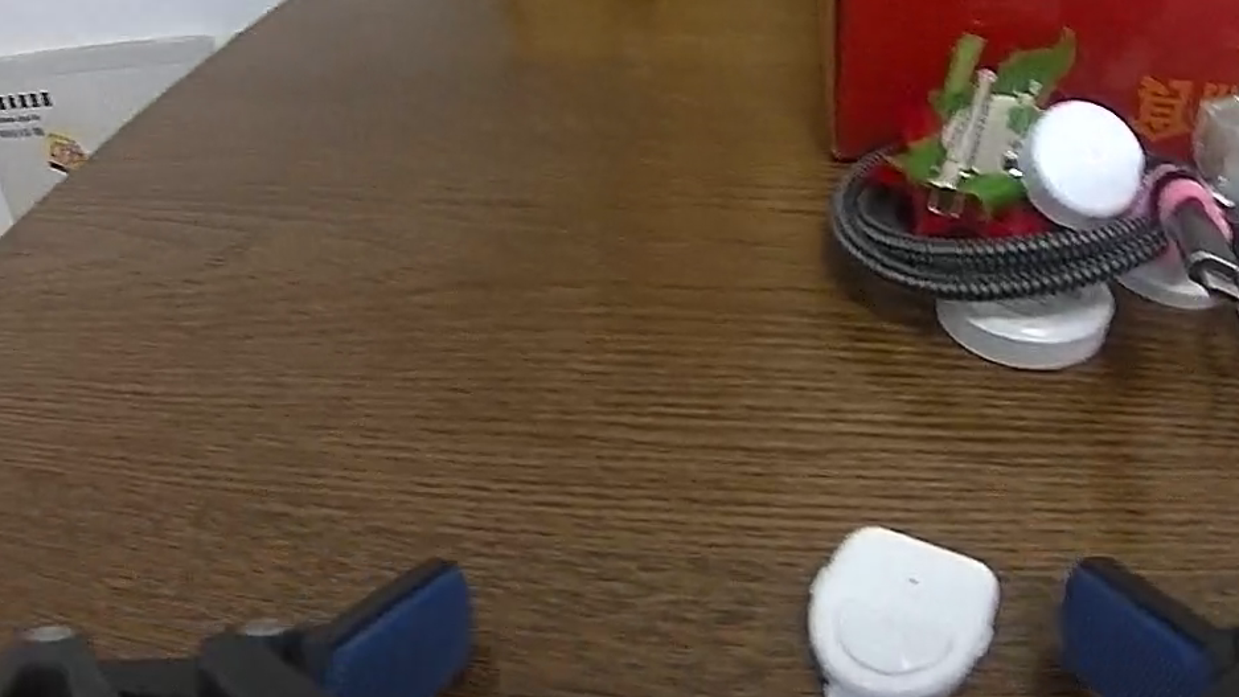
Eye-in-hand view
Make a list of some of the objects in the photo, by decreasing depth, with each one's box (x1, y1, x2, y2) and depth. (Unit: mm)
- black braided cable: [829, 148, 1168, 302]; 234 mm
- small white plastic object: [1019, 101, 1144, 229]; 217 mm
- small white plastic object: [936, 284, 1115, 370]; 209 mm

